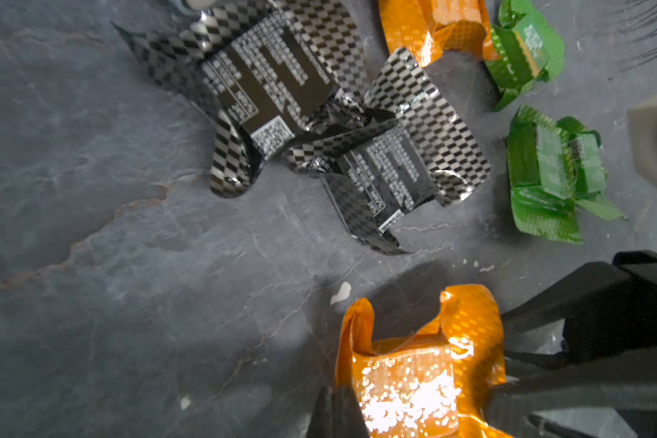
How far ahead of the fingertips, along the gripper's axis, is the green packet at (555, 165)? Roughly is fine.
Answer: 0.11m
how much sideways and how much vertical for the gripper to target the green packet at (555, 165)
Roughly is fine.
Answer: 0.14m to the right, 0.05m up
What's the camera depth reading for the orange cookie packet at (431, 24)? Roughly is fine.
Answer: 0.14m
To center the gripper on the orange cookie packet at (431, 24), go left or right?
Answer: Right
Camera frame question: should the TCP go up or down to point at the orange cookie packet at (431, 24)?
Answer: Up
